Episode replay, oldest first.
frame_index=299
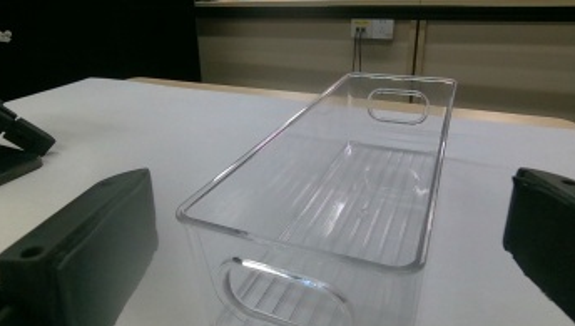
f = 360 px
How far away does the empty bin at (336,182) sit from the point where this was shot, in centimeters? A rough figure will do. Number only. 31
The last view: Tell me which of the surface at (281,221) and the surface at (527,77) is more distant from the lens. surface at (527,77)
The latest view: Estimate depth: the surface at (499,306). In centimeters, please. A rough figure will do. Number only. 19
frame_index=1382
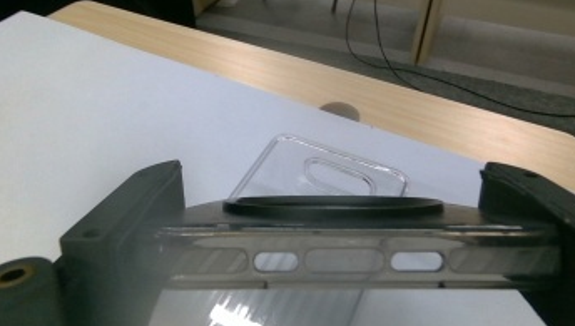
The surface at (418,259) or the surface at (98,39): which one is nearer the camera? surface at (418,259)
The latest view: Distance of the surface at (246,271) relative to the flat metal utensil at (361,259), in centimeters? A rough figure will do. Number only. 2
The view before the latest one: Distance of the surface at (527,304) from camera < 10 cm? no
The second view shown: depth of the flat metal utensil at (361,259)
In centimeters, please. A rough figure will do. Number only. 7
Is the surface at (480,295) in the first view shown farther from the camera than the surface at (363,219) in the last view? yes
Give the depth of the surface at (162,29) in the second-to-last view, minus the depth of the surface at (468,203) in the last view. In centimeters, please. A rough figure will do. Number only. 113
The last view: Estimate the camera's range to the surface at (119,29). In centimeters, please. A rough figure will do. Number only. 58
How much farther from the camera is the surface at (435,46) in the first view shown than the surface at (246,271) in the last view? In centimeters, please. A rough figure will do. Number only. 133
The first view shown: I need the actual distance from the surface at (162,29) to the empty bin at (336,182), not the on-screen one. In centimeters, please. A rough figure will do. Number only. 136
